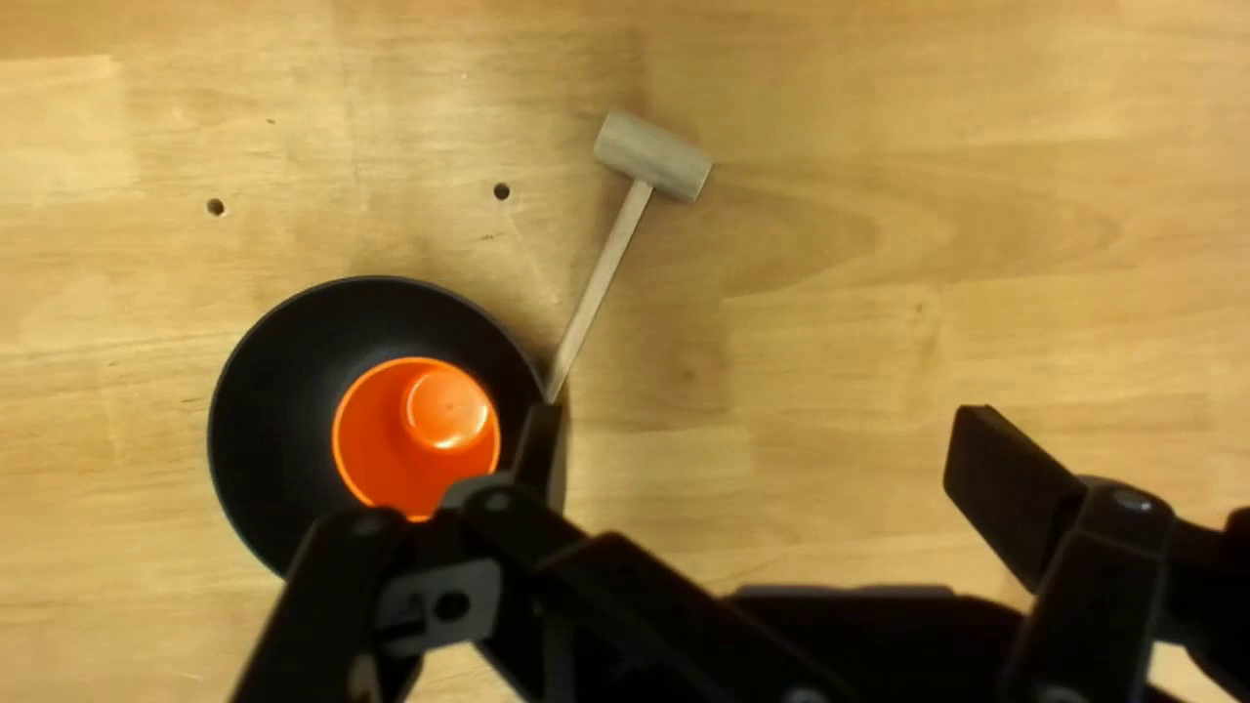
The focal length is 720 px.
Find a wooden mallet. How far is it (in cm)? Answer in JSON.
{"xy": [666, 164], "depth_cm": 38.1}
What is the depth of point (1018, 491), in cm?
13.3
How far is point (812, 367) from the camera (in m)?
0.429
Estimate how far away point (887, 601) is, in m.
0.095
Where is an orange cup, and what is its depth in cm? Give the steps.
Location: (414, 442)
Edges: (345, 482), (479, 386)
Size in pixels = sqrt((479 - 345)^2 + (482 - 386)^2) = 165 px
True size: about 9.4 cm
Depth = focal length * true size / size in pixels = 720 * 9.4 / 165 = 41.0 cm
